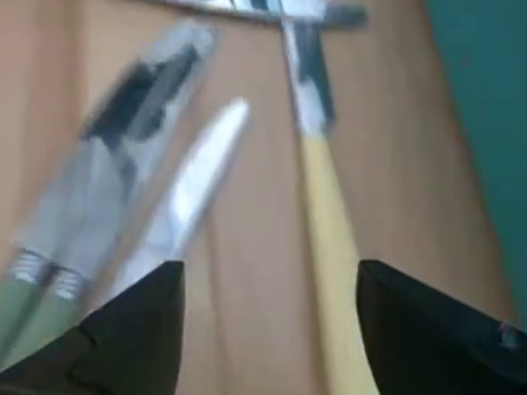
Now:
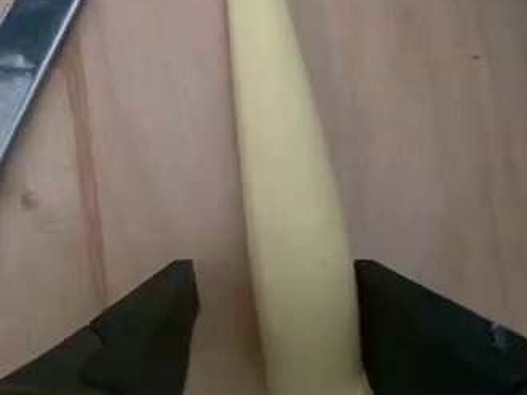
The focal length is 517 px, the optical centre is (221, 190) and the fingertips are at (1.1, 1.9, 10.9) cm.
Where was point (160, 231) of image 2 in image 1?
[260, 329]
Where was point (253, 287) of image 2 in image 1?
[323, 353]
